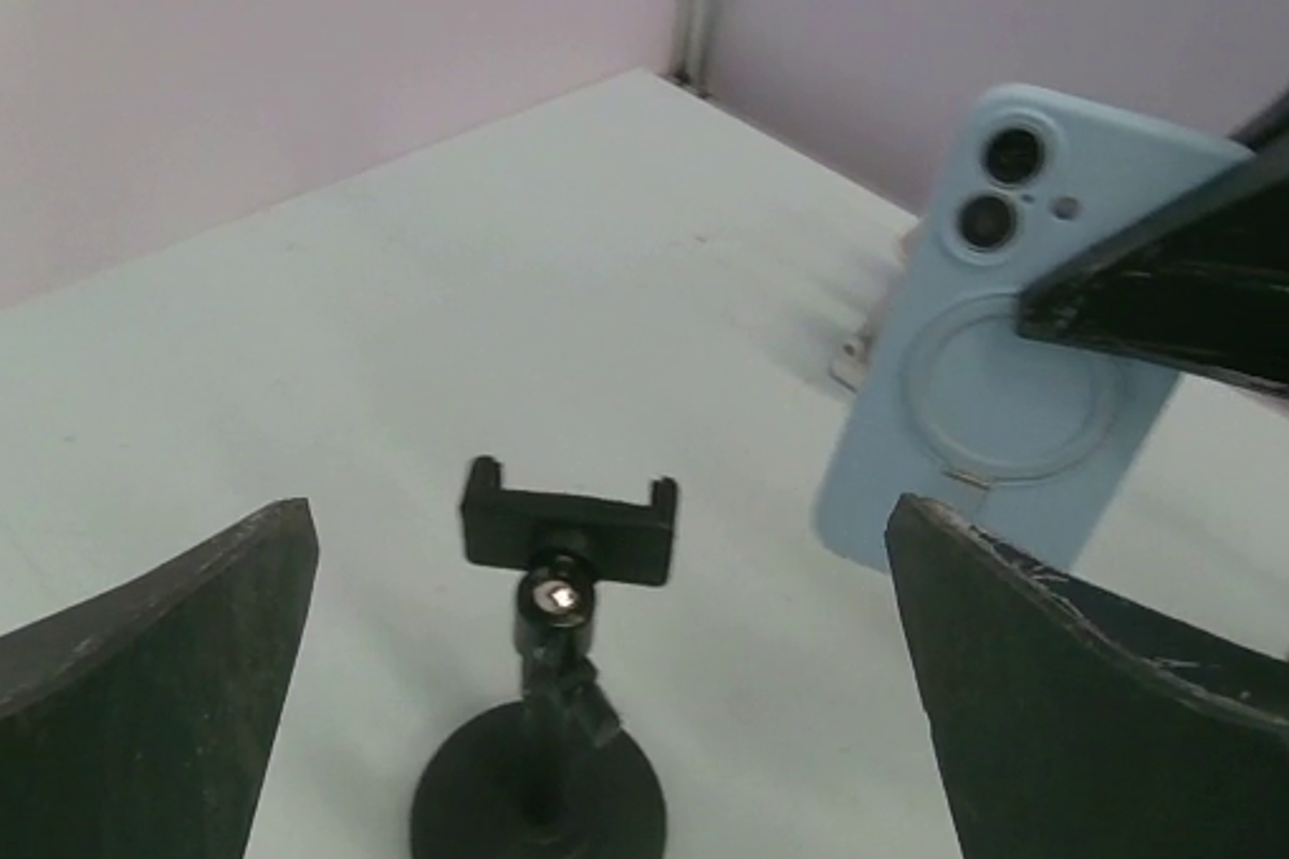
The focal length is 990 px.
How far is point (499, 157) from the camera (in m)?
0.829
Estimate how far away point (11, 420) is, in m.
0.579
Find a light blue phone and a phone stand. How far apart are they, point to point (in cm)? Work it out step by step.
Light blue phone: at (999, 425), depth: about 26.4 cm
Phone stand: at (539, 807), depth: about 41.4 cm
Difference across the image: about 21.4 cm
Depth difference = 41.4 - 26.4 = 15.0 cm
Straight-line distance = sqrt(difference across the image^2 + depth difference^2) = sqrt(21.4^2 + 15.0^2) = 26.1 cm
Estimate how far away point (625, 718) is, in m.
0.477
